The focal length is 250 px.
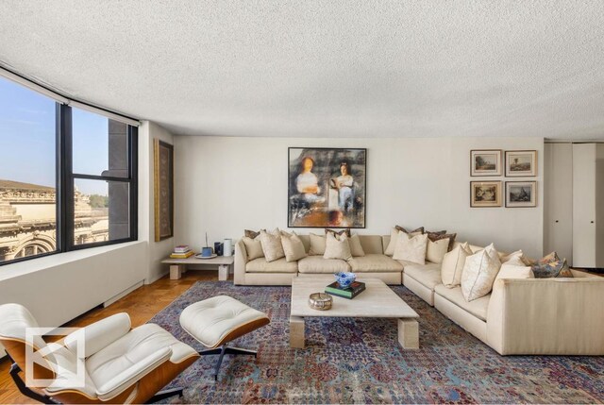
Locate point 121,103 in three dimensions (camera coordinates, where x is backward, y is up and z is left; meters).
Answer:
(-3.11, 1.26, 2.29)

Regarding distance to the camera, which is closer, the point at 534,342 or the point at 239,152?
the point at 534,342

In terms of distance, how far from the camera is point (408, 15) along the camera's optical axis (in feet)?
5.19

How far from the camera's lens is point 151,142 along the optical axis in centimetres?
390

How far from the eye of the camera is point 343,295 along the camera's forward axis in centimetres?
253

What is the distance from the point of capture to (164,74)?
7.73 ft

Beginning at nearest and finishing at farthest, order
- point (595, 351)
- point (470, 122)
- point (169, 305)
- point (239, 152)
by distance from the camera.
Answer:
point (595, 351)
point (169, 305)
point (470, 122)
point (239, 152)

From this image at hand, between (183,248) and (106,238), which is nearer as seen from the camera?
(106,238)

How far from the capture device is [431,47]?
6.23ft

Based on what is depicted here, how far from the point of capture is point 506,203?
469cm

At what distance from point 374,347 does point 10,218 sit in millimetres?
3706

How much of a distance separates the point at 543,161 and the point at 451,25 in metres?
4.64

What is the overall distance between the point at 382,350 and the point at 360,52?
2548mm

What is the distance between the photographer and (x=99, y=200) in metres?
3.39

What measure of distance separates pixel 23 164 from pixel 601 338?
18.5ft

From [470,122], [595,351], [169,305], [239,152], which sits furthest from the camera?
[239,152]

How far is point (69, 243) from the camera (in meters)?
2.99

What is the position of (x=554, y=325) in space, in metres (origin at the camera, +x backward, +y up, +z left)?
(-2.09, -1.04, -2.15)

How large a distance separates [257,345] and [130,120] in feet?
11.8

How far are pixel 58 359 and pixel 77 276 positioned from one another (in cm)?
187

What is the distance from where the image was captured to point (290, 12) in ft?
5.19

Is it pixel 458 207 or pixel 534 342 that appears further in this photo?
pixel 458 207

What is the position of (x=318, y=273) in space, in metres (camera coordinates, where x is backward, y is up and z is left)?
(-3.76, -1.08, -0.25)
